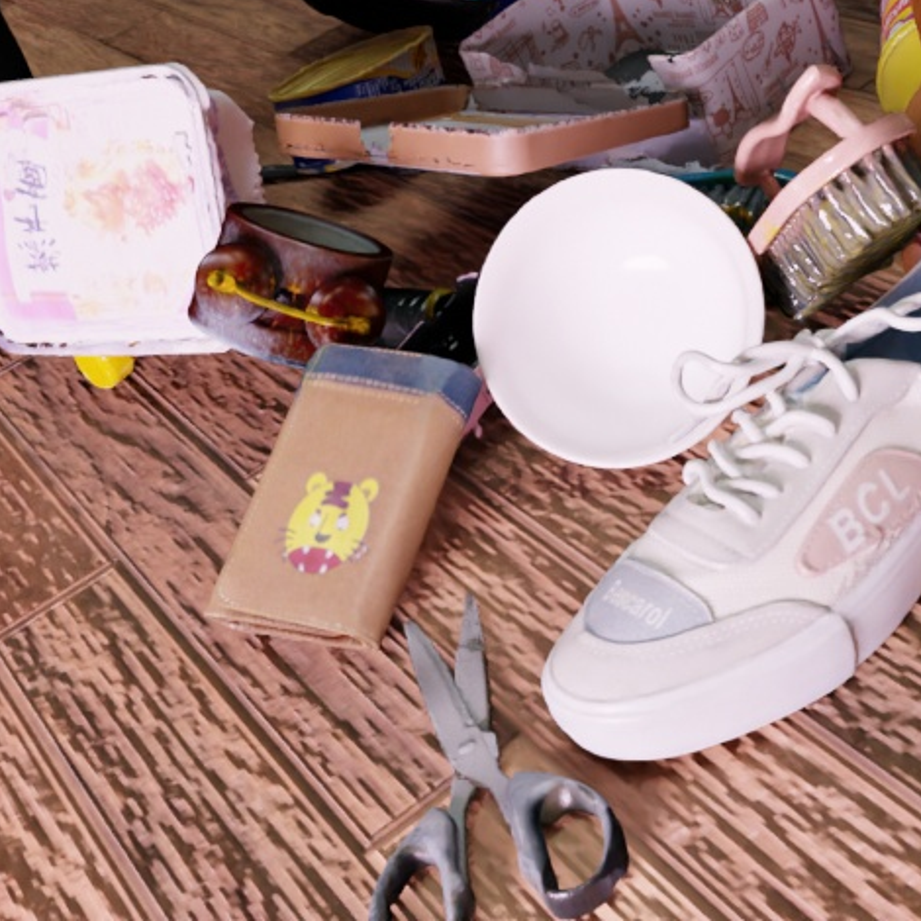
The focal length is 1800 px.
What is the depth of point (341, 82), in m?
1.036
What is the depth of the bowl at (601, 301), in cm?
73.5
